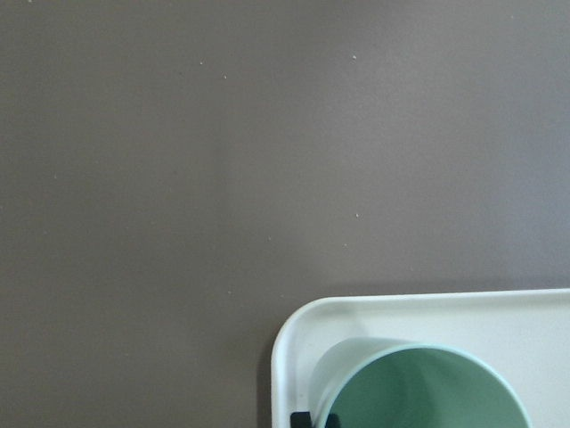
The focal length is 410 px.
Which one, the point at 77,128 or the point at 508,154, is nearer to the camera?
the point at 77,128

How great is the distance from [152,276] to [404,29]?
0.223 meters

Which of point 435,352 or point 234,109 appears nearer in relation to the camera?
point 435,352

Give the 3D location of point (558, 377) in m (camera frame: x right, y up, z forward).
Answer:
(0.163, -0.096, 0.245)

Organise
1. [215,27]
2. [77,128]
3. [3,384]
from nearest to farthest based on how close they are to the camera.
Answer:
[3,384] < [77,128] < [215,27]

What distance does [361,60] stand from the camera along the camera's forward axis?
0.266 meters

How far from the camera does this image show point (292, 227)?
0.239 metres

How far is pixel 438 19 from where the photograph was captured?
0.280 m

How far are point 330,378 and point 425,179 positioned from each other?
13.3 cm

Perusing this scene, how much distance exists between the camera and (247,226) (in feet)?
0.771

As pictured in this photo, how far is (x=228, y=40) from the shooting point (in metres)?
0.254

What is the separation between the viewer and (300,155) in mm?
248

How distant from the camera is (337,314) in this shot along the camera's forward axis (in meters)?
0.232

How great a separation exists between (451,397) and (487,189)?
131 mm

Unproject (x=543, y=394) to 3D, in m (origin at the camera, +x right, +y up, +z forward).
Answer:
(0.152, -0.105, 0.242)

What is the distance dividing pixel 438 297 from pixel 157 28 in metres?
0.231

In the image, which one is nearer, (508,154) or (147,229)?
(147,229)

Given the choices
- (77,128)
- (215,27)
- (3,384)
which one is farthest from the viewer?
(215,27)

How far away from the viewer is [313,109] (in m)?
0.254

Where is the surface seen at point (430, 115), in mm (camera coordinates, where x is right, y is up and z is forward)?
(93, 65, 266)

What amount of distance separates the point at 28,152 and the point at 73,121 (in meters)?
0.029

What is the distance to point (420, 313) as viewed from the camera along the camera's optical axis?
239 millimetres

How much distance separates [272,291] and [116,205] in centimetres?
9.7
